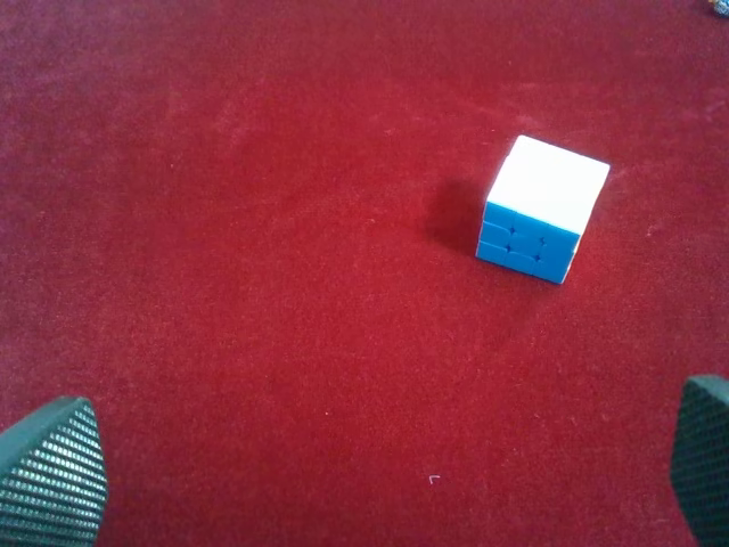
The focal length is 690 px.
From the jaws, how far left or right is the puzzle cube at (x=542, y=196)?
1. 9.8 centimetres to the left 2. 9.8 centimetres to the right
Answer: 2. 9.8 centimetres to the right
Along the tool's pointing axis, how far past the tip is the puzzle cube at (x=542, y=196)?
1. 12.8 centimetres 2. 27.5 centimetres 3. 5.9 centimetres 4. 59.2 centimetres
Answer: 2. 27.5 centimetres
